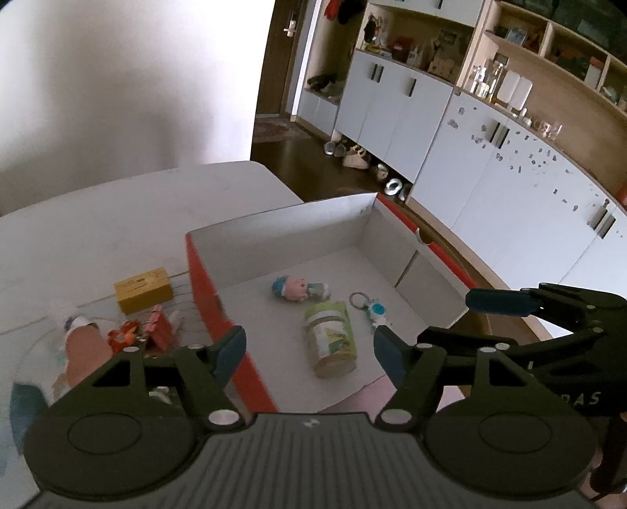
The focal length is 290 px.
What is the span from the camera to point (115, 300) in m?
0.294

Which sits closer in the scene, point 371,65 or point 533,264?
point 533,264

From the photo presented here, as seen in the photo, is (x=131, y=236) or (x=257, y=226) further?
(x=131, y=236)

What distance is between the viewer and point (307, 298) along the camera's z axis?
0.346 meters

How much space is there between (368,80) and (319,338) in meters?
2.113

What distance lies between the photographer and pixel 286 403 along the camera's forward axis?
26.3 centimetres

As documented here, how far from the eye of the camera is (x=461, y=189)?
5.161 feet

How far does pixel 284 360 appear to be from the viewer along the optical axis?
0.294 m

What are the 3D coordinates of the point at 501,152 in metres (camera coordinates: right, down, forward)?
(1.024, -0.580, 1.282)

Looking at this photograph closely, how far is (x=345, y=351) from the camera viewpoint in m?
0.274

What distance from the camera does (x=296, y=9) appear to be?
6.171 feet

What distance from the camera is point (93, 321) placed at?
0.869ft

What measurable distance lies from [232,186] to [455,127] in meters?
1.517

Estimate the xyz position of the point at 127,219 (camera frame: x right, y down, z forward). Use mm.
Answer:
(-296, -61, 388)

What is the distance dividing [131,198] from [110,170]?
0.700 meters

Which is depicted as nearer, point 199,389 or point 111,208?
point 199,389

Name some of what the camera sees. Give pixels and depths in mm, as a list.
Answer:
- green-labelled jar (331, 339): 283 mm
- blurred doll (82, 345): 208 mm
- red box (204, 274): 240 mm
- blue keychain (374, 309): 358 mm
- small doll (300, 289): 342 mm
- yellow box (143, 290): 286 mm

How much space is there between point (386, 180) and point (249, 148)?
46.46 inches
